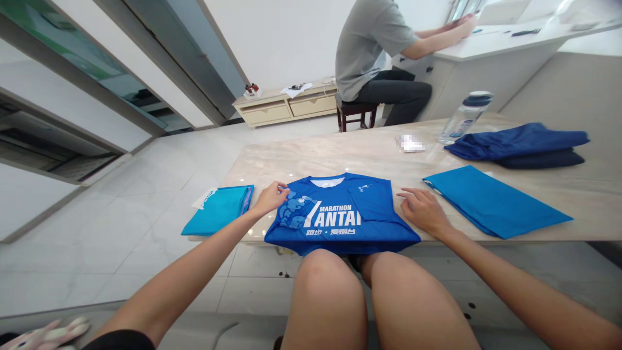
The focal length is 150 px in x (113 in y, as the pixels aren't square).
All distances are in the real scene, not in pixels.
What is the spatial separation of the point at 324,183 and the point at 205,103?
268.5 centimetres

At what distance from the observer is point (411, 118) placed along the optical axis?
3.162 ft

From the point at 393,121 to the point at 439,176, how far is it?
74.2 centimetres

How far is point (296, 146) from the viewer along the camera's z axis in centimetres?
83.2

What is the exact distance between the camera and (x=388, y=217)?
0.445 meters

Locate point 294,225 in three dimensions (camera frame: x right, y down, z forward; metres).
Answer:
(-0.044, 0.208, 0.479)

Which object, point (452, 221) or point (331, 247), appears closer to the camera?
point (452, 221)

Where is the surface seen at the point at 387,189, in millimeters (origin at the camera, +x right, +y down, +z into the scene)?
(268, 64, 510)

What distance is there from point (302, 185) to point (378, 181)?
0.285 metres

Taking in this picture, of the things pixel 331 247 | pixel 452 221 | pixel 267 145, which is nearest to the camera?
pixel 452 221

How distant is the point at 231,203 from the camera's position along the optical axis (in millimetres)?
563

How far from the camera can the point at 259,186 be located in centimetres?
65.7

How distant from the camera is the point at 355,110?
1131 mm

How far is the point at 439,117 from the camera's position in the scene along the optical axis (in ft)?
2.824

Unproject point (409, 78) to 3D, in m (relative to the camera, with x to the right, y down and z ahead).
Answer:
(0.635, -0.816, 0.953)

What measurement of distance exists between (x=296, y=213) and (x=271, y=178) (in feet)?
0.853

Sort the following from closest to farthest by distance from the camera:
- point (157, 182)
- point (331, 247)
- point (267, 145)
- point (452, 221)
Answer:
1. point (452, 221)
2. point (331, 247)
3. point (267, 145)
4. point (157, 182)

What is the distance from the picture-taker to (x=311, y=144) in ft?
2.646

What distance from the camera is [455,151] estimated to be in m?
0.579

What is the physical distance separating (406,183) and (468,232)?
0.217 metres

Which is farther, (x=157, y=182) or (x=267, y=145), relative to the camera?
(x=157, y=182)

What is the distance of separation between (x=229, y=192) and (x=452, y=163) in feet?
2.846
